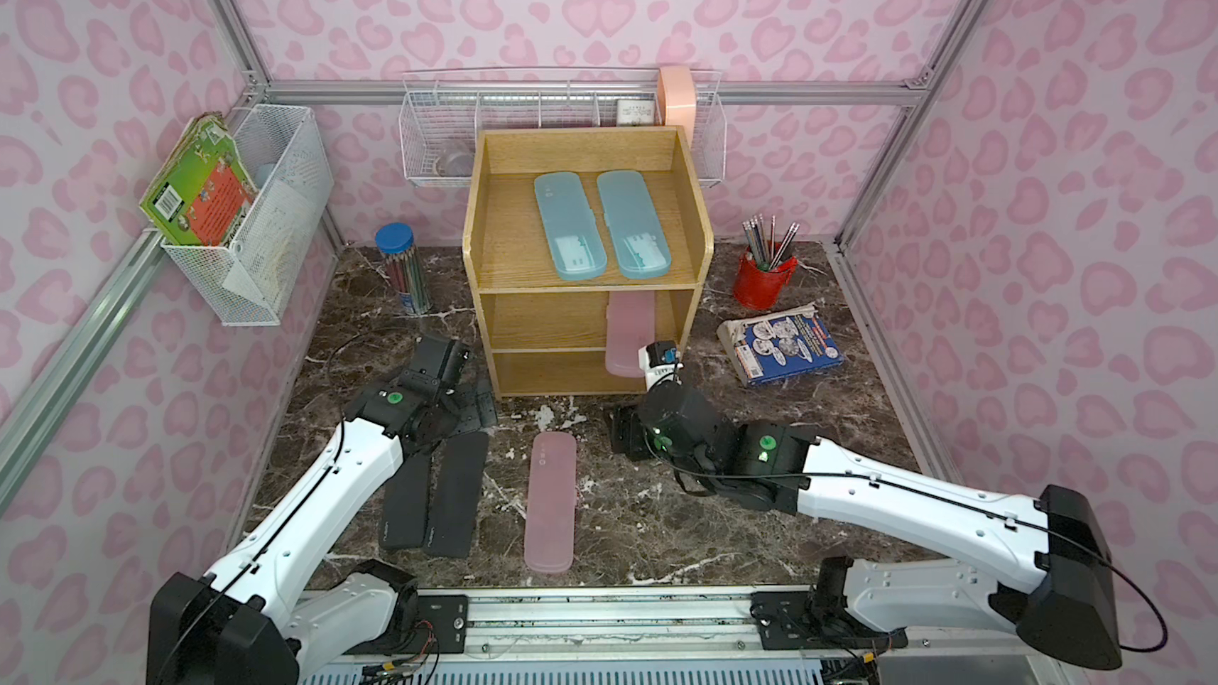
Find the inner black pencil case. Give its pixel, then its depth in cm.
(457, 486), 86.8 cm
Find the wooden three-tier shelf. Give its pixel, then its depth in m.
(557, 223), 0.799 m
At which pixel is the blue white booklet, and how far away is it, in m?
(765, 348), 1.019 m
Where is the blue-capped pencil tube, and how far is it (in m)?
(395, 242), 0.966 m
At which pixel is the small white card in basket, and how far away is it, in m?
(628, 111), 0.936 m
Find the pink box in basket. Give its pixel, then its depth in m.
(678, 82), 0.847 m
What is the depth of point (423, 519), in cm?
82.4
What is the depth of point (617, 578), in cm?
78.9
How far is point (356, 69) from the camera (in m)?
0.95
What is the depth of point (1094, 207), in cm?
70.2
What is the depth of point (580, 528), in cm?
83.7
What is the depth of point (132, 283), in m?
0.65
